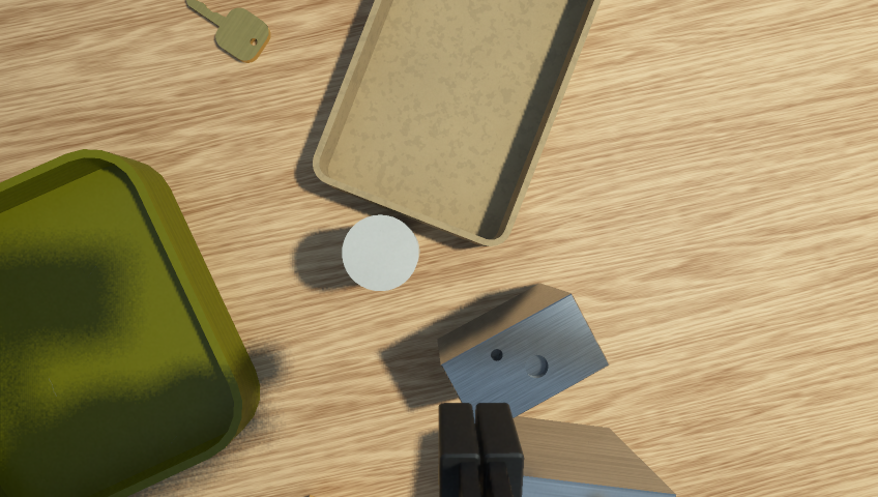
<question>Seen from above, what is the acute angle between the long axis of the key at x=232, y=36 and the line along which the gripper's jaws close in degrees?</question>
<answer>Roughly 34°.</answer>
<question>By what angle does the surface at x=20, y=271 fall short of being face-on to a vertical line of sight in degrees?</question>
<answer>Roughly 0°.</answer>
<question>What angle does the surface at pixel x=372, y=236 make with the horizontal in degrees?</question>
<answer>Roughly 0°.</answer>
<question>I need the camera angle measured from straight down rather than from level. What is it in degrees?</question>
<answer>Roughly 2°.</answer>
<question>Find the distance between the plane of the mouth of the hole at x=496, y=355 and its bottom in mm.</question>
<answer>Roughly 7mm.</answer>
